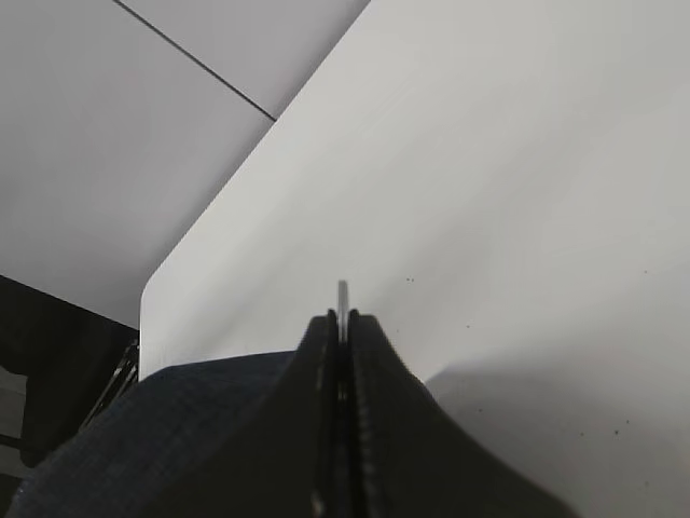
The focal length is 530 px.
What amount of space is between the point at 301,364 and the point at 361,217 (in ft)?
1.257

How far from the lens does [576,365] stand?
0.863 ft

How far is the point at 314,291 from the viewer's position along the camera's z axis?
467 mm

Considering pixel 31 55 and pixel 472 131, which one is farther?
pixel 31 55

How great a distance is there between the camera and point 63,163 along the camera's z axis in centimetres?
73.4

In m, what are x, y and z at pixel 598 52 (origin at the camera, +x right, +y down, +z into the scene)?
(0.169, -0.126, 0.359)

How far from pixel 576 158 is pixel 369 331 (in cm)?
27.1

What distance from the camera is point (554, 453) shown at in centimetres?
24.7

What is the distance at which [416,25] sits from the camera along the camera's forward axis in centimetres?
58.0

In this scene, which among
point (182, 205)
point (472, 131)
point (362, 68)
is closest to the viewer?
point (472, 131)

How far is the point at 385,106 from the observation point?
543 millimetres

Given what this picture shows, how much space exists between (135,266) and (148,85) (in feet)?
0.965

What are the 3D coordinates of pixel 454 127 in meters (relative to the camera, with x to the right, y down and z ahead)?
(0.088, -0.092, 0.436)

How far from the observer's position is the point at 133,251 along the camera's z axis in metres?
0.837

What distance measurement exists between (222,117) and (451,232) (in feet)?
1.626

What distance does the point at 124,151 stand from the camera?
749 mm

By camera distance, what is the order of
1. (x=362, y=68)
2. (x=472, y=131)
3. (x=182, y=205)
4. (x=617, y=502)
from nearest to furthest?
(x=617, y=502) < (x=472, y=131) < (x=362, y=68) < (x=182, y=205)

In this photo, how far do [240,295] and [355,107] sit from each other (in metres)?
0.242

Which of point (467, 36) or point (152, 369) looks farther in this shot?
point (152, 369)

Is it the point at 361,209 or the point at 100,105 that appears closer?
the point at 361,209

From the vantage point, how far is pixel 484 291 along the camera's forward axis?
0.327 metres

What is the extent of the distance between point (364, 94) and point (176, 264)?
0.377 meters

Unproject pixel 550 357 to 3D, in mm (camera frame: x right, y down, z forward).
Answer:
(105, 61, 274)
